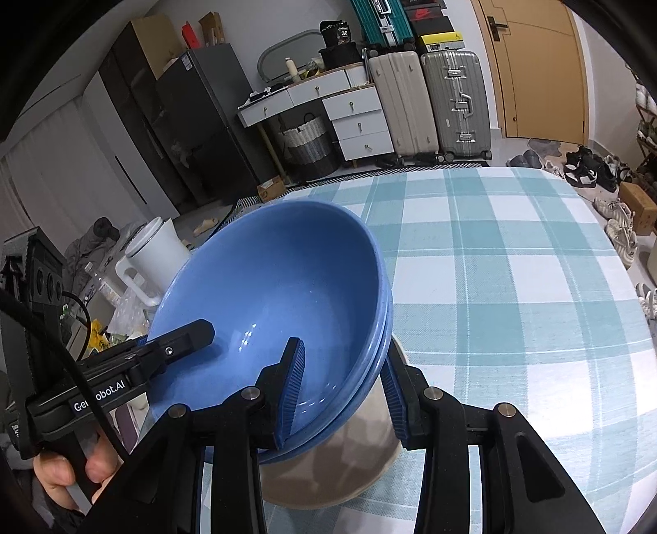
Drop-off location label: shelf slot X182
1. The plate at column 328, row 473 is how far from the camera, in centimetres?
That's 17.1 centimetres.
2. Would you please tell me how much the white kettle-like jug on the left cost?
I'm afraid the photo can't tell me what the white jug cost.
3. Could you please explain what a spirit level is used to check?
A spirit level is used to check whether a surface is perfectly horizontal or vertical.
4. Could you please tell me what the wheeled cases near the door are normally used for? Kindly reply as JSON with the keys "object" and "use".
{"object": "suitcase", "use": "carrying clothes and belongings when travelling"}
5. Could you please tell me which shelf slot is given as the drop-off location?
The drop-off location is shelf slot X182.
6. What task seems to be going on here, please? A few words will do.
Gripping and moving stacked bowls
